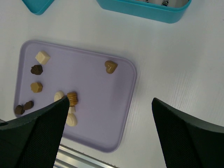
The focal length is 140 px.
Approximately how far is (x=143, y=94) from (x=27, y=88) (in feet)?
1.009

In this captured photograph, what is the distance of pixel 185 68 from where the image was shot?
27.3 centimetres

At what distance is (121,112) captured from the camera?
310 millimetres

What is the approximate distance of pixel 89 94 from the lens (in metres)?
0.325

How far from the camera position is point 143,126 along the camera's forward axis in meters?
0.301

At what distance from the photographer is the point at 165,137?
11.2 cm

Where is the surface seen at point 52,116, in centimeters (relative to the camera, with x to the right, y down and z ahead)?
(-4.8, 2.7, 11.0)

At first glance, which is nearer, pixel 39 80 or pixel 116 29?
pixel 116 29

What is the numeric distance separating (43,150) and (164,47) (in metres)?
0.271

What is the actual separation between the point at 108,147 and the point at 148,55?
0.753 ft

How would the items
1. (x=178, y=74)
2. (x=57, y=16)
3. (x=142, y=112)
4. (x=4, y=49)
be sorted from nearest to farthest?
(x=178, y=74) < (x=142, y=112) < (x=57, y=16) < (x=4, y=49)

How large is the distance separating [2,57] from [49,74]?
0.545 feet

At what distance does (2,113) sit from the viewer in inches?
15.78

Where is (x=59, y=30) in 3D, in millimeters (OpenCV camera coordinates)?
(-132, -132, 336)

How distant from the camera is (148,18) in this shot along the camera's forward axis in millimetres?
285

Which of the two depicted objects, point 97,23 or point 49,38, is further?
point 49,38

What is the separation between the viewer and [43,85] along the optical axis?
0.355 m

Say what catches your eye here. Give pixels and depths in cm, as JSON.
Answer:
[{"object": "tray", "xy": [105, 115], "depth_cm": 32.0}]
